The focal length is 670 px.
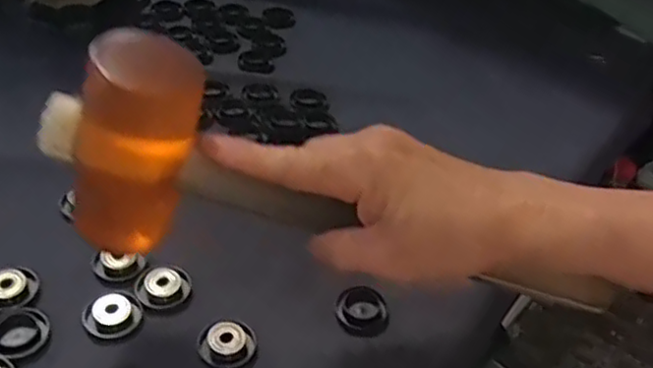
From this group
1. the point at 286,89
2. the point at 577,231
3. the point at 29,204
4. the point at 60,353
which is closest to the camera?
the point at 577,231

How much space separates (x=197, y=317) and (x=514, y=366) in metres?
0.47

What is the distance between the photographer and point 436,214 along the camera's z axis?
0.967 feet

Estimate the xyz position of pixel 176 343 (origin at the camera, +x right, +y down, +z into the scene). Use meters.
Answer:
(-0.089, 0.095, 0.394)

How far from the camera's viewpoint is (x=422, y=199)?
29.5 centimetres

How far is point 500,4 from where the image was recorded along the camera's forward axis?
93.7 centimetres

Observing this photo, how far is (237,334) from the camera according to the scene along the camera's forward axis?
0.39 m

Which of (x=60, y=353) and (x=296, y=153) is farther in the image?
(x=60, y=353)

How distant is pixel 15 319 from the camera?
1.288 ft

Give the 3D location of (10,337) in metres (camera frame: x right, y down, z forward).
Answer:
(-0.182, 0.088, 0.383)

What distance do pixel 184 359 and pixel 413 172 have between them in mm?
184

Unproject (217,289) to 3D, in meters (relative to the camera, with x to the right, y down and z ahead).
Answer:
(-0.071, 0.069, 0.435)

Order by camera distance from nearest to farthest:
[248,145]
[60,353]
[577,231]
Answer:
1. [577,231]
2. [248,145]
3. [60,353]

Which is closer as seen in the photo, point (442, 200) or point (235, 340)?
point (442, 200)

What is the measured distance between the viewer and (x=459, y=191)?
0.30 m

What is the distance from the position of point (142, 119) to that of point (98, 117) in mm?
19

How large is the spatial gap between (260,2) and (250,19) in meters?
0.05

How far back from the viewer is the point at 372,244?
0.31 metres

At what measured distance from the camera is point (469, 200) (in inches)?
11.58

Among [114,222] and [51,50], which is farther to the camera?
[51,50]

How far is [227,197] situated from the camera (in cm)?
33.2

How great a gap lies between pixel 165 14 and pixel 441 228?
0.49 metres
